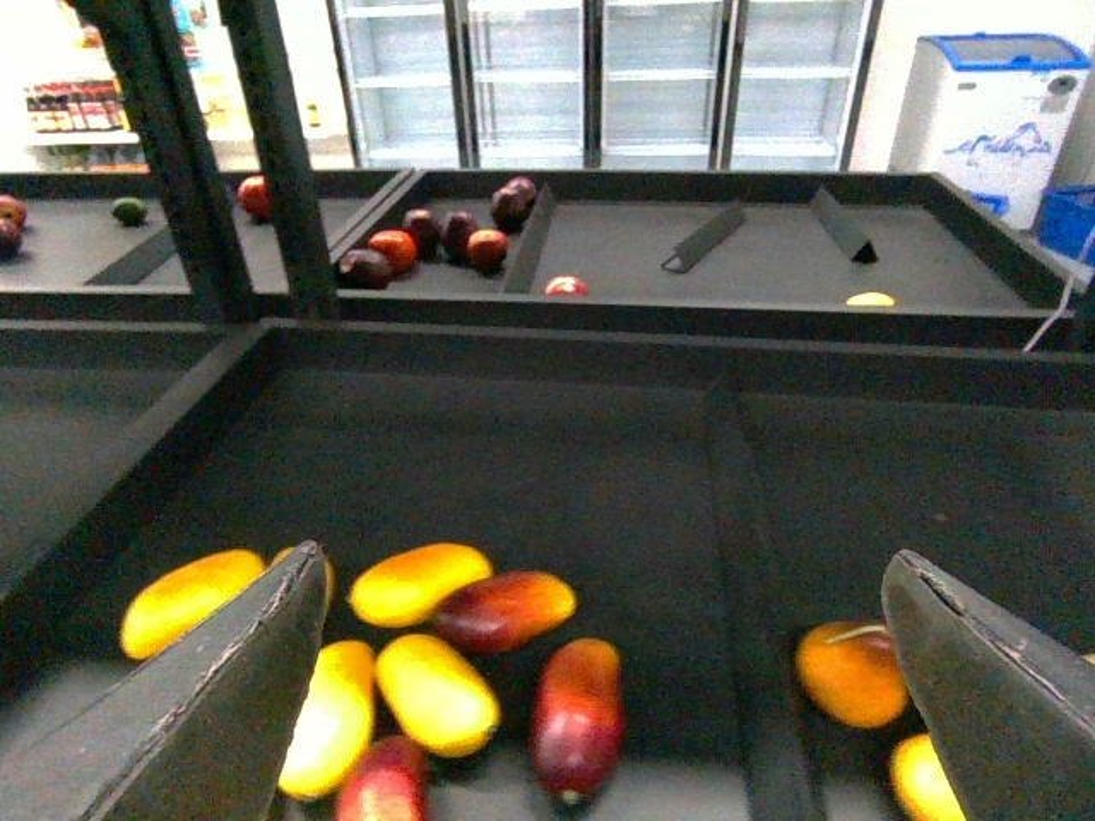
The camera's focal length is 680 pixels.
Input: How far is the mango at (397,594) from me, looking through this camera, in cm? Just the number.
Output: 56.4
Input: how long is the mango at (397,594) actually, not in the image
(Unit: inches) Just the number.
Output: 4.4
